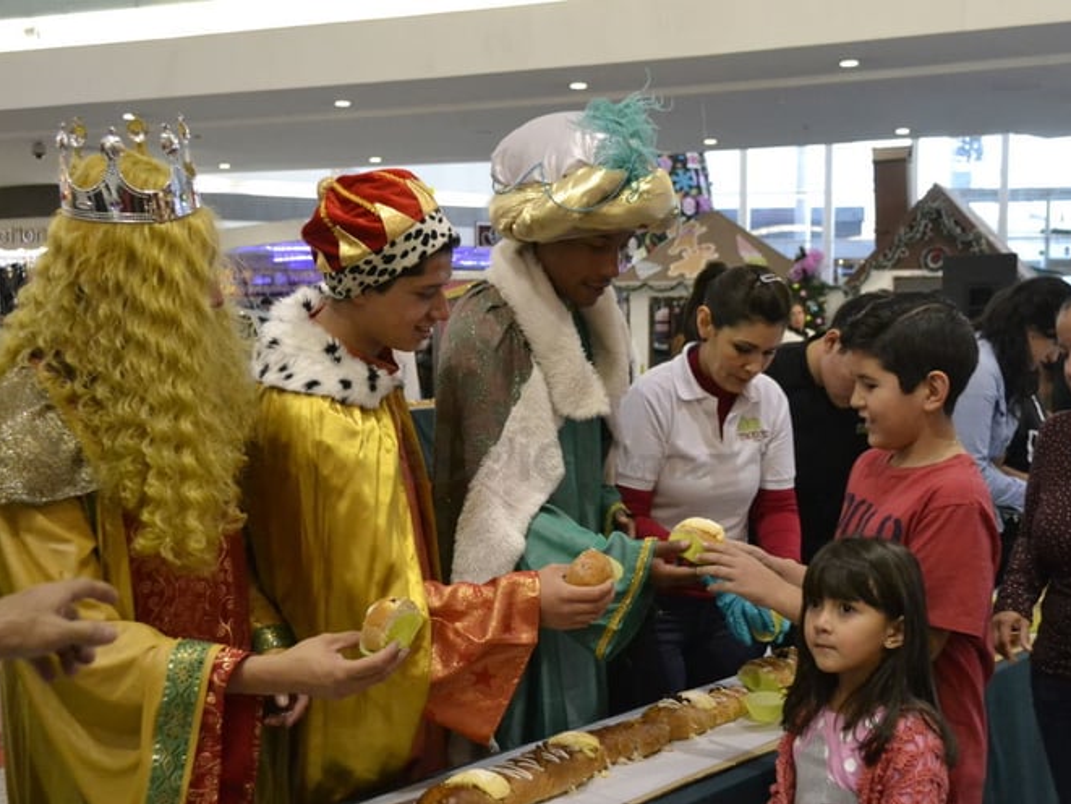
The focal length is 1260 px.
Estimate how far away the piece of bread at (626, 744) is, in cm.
225.8
